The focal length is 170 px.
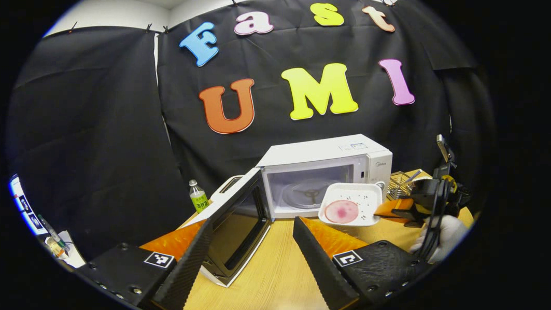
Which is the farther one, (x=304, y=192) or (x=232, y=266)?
(x=304, y=192)

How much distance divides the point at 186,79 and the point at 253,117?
17.81 inches

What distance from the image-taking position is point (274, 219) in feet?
1.712

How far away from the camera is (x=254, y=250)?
383mm

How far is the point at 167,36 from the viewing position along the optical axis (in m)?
0.619

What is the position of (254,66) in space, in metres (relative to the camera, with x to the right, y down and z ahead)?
(-0.090, -0.485, 0.694)

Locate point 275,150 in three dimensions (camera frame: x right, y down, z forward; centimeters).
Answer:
(0.0, -2.0, 60.4)

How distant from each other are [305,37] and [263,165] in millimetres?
755

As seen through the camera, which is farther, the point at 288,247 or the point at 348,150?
the point at 348,150

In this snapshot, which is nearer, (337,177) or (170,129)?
(337,177)

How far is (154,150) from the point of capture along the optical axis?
0.694 metres

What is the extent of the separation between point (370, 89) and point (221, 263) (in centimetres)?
91.6

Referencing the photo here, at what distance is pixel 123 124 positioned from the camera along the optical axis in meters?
0.546

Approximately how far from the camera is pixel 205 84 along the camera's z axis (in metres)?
0.717

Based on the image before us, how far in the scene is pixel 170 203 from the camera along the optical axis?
752mm

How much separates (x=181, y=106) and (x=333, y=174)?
0.823 m

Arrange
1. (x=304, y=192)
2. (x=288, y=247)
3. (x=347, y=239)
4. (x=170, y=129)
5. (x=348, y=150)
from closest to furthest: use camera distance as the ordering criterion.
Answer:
(x=347, y=239)
(x=288, y=247)
(x=348, y=150)
(x=304, y=192)
(x=170, y=129)

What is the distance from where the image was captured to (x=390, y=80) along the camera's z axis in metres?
0.608

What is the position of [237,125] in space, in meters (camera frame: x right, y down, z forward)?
(-0.182, -0.159, 0.765)

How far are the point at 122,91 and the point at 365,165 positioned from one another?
1098 millimetres

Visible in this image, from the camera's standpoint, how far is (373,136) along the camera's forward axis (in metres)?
0.701

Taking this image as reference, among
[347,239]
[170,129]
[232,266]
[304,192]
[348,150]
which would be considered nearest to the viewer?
[347,239]

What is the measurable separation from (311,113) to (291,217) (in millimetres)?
518
